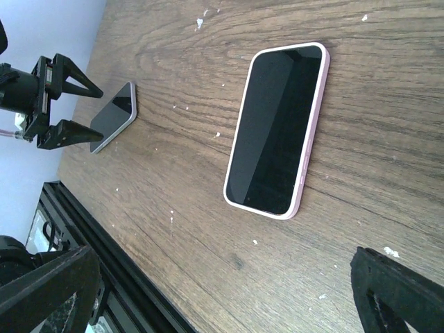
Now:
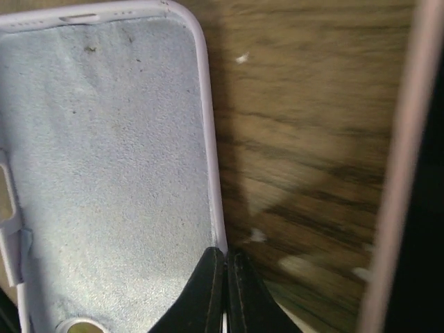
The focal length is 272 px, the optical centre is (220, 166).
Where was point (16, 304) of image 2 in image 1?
[91, 214]
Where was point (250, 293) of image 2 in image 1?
on the gripper
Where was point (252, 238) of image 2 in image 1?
[216, 135]
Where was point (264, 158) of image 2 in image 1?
[223, 110]
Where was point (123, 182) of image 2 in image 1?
[178, 127]
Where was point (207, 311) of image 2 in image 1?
on the gripper
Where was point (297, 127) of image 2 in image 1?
[232, 101]
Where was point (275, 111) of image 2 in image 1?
[228, 98]
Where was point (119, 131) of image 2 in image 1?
[182, 109]
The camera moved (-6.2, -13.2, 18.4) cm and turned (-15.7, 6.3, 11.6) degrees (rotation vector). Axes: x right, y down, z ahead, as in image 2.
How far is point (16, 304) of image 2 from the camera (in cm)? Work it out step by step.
Match in image 1: (91, 214)
Lens distortion: small
Without the rotation = (91, 214) rotated by (15.7, -6.3, -11.6) degrees = (61, 169)
Parallax in y = 169 - 304 = -135 px
Pixels from centre = 169 - 166 = 3 px
Depth = (focal length * move down - pixels from centre * move ahead) / parallax = (272 * (-13.2) - 3 * 18.4) / (-135) = (-3590.4 - 55.2) / (-135) = -3645.6 / (-135) = 27.0 cm
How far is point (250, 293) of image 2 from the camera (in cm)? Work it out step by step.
Match in image 1: it moves with the camera, so can't triangulate
Depth: about 6.3 cm
